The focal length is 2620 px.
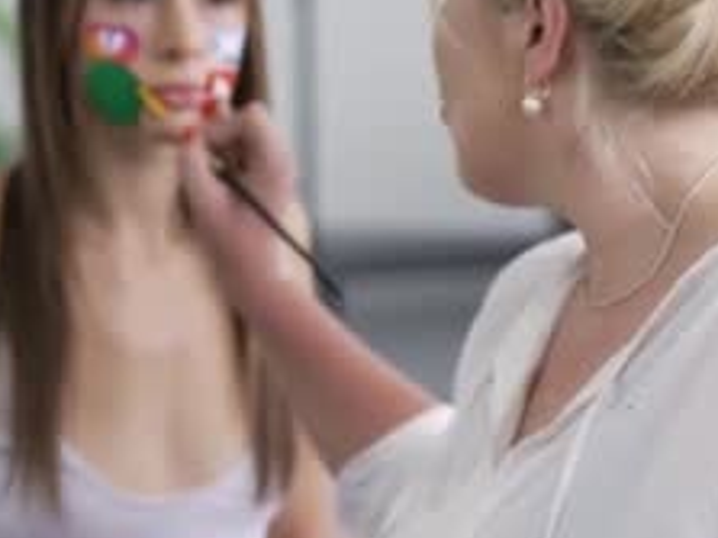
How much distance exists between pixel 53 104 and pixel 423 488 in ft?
2.05

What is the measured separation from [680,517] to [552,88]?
0.85 feet

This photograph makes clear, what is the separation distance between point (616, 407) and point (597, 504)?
0.06m

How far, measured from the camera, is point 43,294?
2074mm

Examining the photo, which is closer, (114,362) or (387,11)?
(114,362)

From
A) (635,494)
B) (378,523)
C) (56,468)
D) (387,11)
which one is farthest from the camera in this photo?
(387,11)

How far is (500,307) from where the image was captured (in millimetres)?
1677

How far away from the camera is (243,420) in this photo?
7.21ft

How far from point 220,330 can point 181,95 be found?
0.25 metres

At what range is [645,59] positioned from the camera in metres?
1.38

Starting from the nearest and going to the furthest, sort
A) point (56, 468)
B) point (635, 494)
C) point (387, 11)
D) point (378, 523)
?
1. point (635, 494)
2. point (378, 523)
3. point (56, 468)
4. point (387, 11)

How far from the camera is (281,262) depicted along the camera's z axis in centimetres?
201

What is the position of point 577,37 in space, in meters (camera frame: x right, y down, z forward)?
(0.12, -0.12, 1.39)

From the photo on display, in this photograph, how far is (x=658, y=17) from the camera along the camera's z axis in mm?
1358

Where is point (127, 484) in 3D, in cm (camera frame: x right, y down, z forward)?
(-18, 17, 212)

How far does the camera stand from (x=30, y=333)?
6.77ft

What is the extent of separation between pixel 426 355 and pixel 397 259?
883mm

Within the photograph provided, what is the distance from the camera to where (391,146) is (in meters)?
7.67

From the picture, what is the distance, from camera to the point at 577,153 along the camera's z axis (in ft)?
4.72

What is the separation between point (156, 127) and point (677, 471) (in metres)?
0.86

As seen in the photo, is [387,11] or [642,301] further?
[387,11]

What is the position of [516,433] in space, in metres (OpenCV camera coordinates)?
(0.09, 0.10, 1.53)
